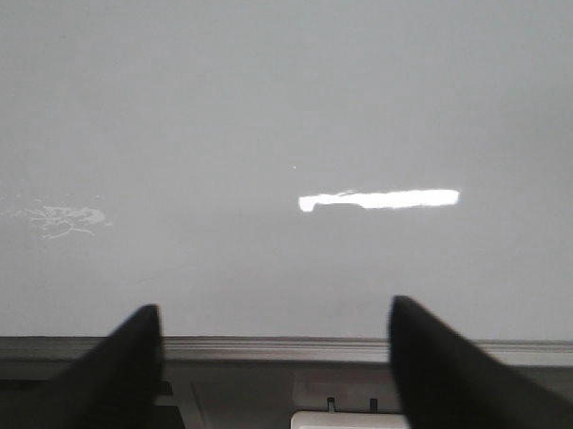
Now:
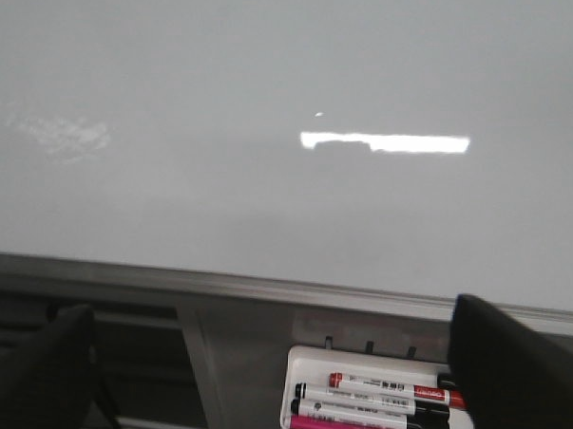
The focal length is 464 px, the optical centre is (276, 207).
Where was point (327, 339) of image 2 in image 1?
[329, 401]
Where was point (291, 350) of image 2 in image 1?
[293, 418]
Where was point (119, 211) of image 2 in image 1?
[107, 283]
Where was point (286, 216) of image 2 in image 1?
[272, 272]
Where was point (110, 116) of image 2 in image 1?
[96, 191]
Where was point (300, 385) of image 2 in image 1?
out of view
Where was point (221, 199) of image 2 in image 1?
[207, 261]
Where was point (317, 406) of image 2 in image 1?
out of view
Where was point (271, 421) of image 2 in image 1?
out of view
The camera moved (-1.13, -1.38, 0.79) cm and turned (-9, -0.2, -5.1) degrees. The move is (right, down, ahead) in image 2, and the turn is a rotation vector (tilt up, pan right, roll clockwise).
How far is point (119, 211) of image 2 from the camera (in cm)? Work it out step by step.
Match in image 1: (107, 283)
Lens distortion: small
With the camera's turn undone = (107, 283) rotated by (9, 0.2, 5.1) degrees = (108, 194)
Disparity in y = 194 - 211 = -17 px
Pixels from centre = 194 - 207 = -13 px
Depth = (focal length * move down - pixels from centre * move ahead) / disparity = (464 * (-1.38) - (-13) * 0.79) / (-17) = (-640.32 - (-10.27)) / (-17) = -630.05 / (-17) = 37.1 cm
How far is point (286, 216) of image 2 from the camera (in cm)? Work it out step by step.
Match in image 1: (272, 272)
Lens distortion: small
With the camera's turn undone = (272, 272) rotated by (9, 0.2, 5.1) degrees = (271, 198)
Disparity in y = 198 - 216 = -18 px
Pixels from centre = 198 - 207 = -9 px
Depth = (focal length * move down - pixels from centre * move ahead) / disparity = (464 * (-1.38) - (-9) * 0.79) / (-18) = (-640.32 - (-7.11)) / (-18) = -633.21 / (-18) = 35.2 cm
